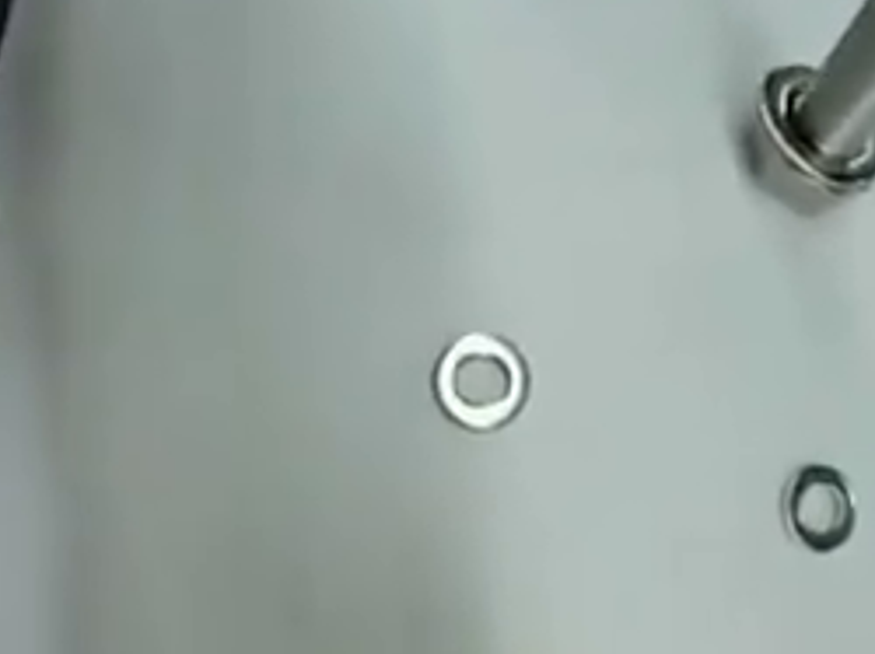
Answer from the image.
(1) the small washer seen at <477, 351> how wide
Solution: The small washer seen at <477, 351>: about 0.7 inches.
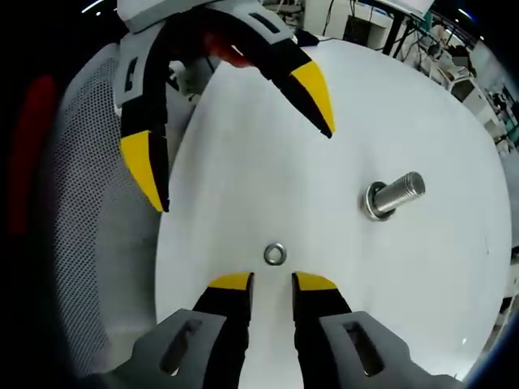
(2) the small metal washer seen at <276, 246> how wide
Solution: The small metal washer seen at <276, 246>: about 0.8 inches.
